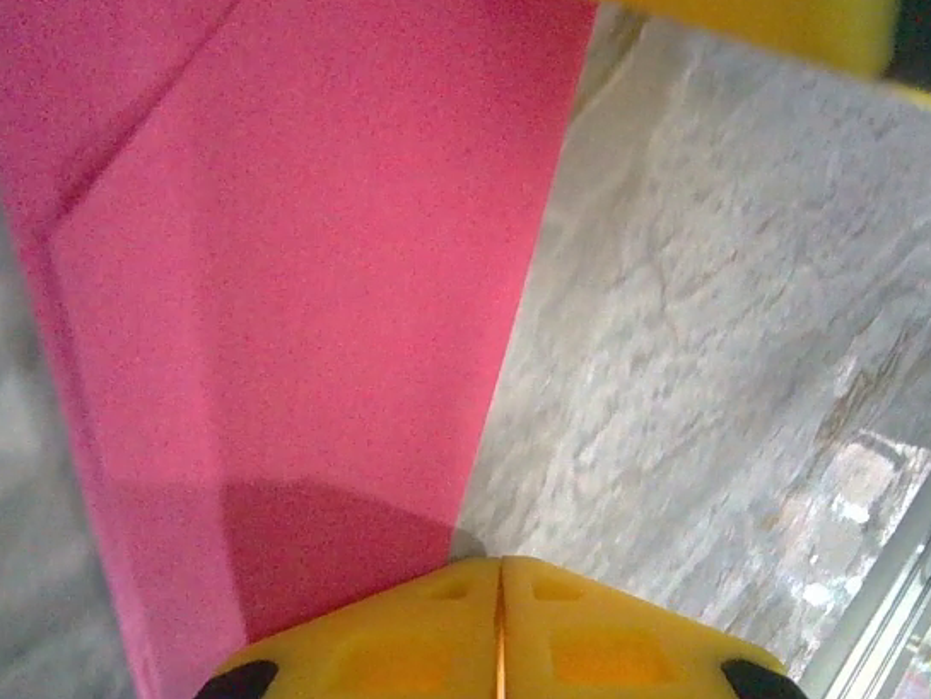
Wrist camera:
- Give the two-axis move, ignoring depth, that centers the gripper on the pink paper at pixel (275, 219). Answer in a sentence.
- Lining the jaws up with the pink paper requires a translation of 0.021 metres to the left and 0.056 metres up.
